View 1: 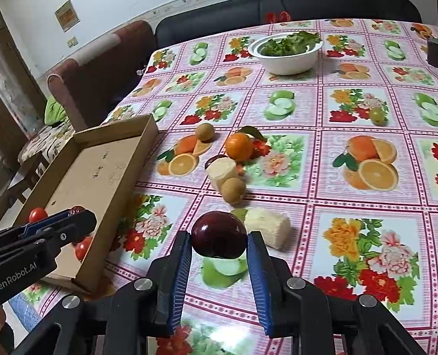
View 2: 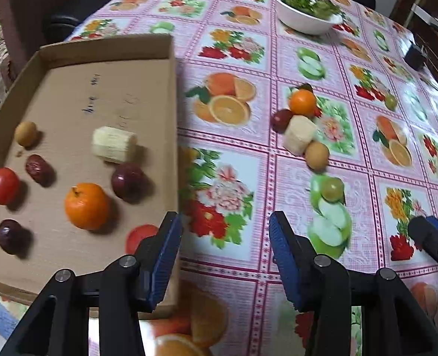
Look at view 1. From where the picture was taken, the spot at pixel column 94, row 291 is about eight inches away.
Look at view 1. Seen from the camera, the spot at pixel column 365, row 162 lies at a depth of nine inches.
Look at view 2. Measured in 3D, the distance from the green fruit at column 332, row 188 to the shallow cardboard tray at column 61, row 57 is fifteen inches.
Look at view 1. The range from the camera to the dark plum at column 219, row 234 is five inches.
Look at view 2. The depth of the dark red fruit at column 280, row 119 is nine inches.
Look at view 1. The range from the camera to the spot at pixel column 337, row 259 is seven inches.
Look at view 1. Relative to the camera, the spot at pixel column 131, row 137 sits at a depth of seventeen inches.
